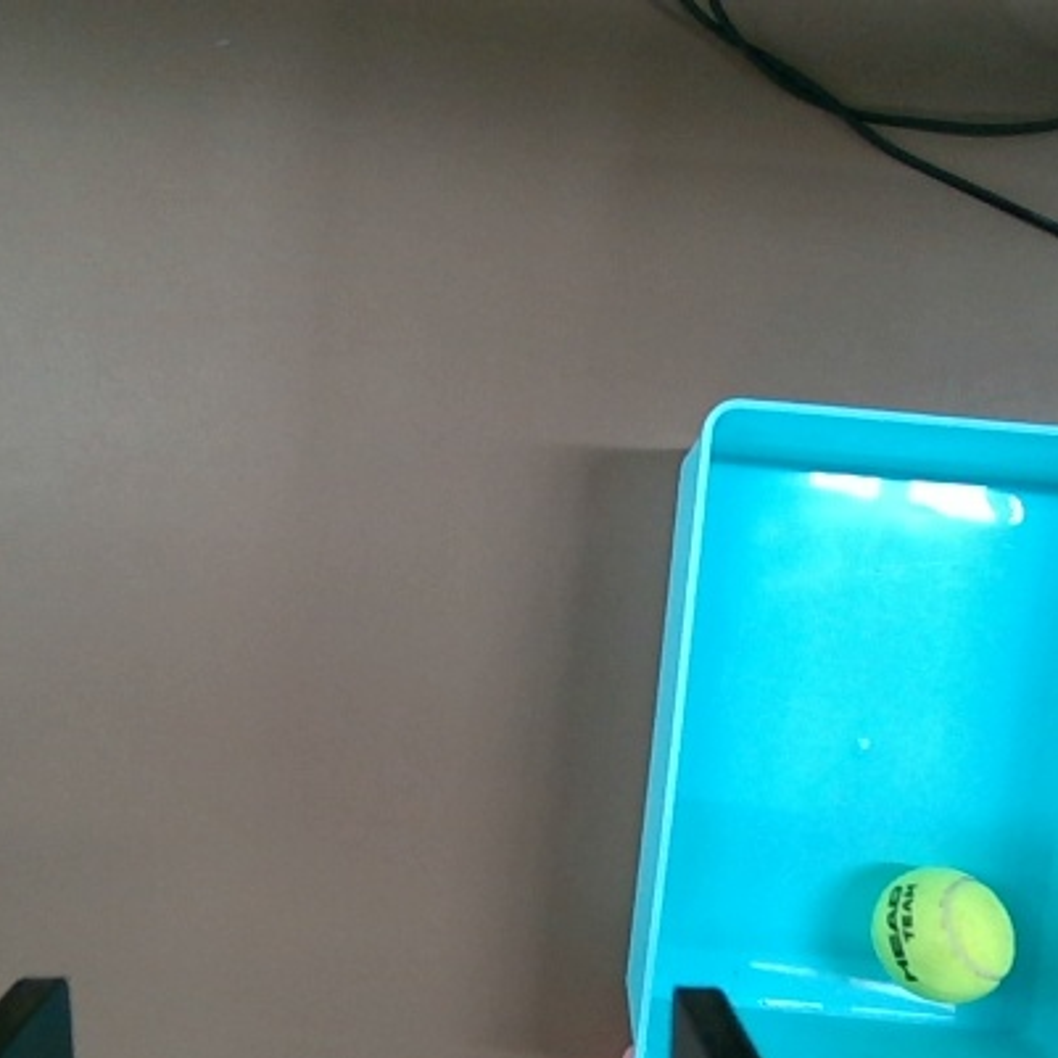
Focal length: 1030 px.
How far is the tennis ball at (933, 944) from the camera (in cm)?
50.3
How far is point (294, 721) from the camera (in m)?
0.557
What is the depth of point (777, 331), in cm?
53.5
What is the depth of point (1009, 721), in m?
0.534
